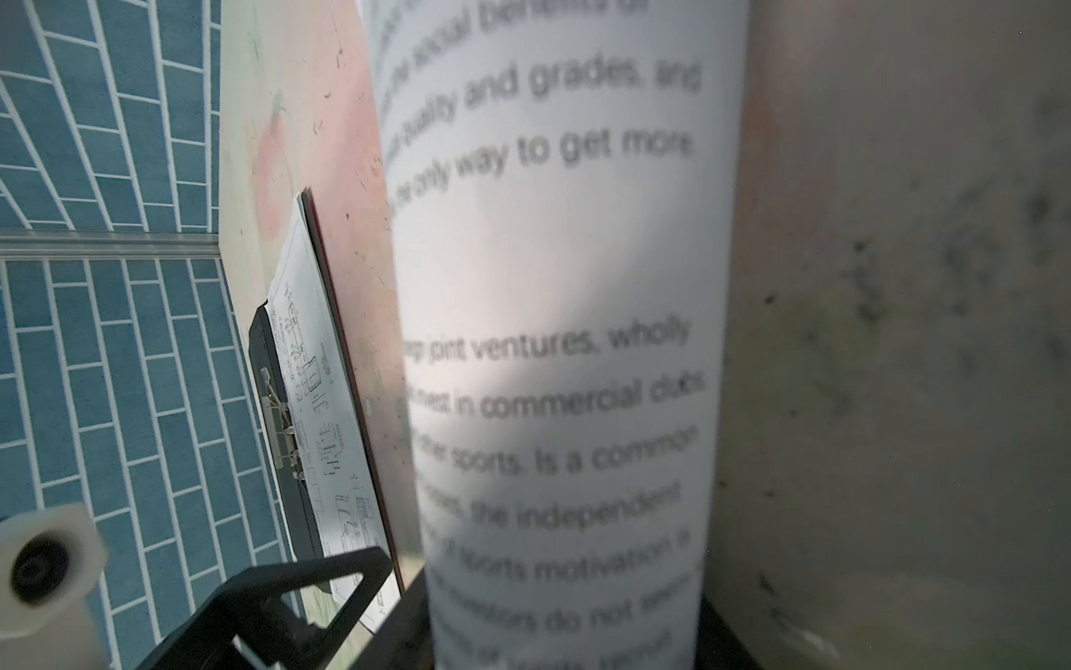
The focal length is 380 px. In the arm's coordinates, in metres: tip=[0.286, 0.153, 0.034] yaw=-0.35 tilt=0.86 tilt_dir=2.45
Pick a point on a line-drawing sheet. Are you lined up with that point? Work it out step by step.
Line-drawing sheet: at (299, 312)
Going straight down, the gripper lands at: (590, 527)
Error right in the image ≈ -0.300 m
Error up in the image ≈ 0.033 m
Image right, in the arm's axes = (cos(yaw), sin(yaw)) = (cos(-0.35), sin(-0.35)) = (0.939, -0.343)
Image up, in the arm's axes = (-sin(yaw), cos(yaw)) = (0.343, 0.939)
Move = error right · image right + error up · image up = -0.300 · (0.939, -0.343) + 0.033 · (0.343, 0.939) = (-0.270, 0.134) m
Goal = tip + move = (0.286, 0.153) + (-0.270, 0.134) = (0.016, 0.287) m
Length of the move = √((-0.270)² + 0.134²) = 0.301 m
Lined up (within 0.02 m)? 0.301 ≥ 0.02, so no
